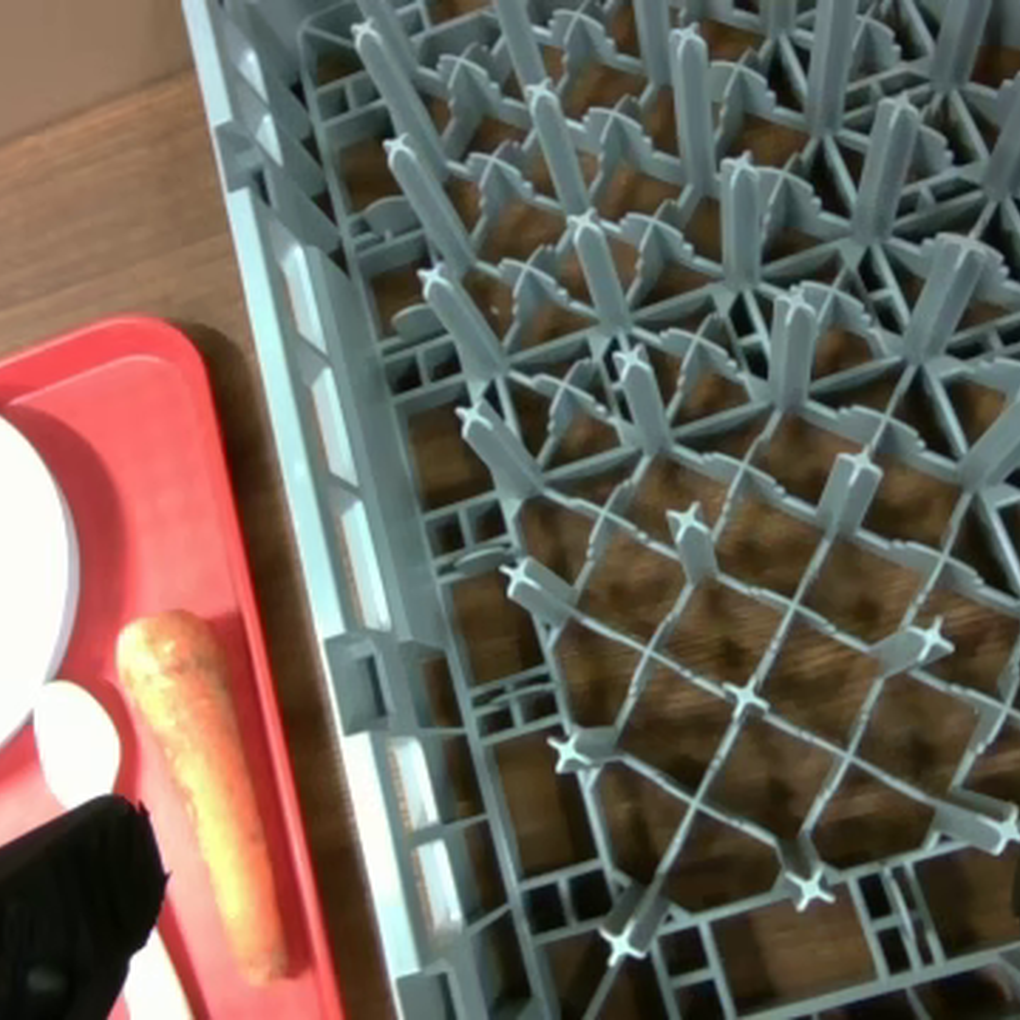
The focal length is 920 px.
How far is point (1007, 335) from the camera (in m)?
0.345
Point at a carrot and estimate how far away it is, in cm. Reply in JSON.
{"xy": [171, 661], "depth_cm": 34.7}
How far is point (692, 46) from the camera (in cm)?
30.1
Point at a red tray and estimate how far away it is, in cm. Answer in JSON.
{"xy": [100, 395], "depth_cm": 42.0}
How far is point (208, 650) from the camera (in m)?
0.357
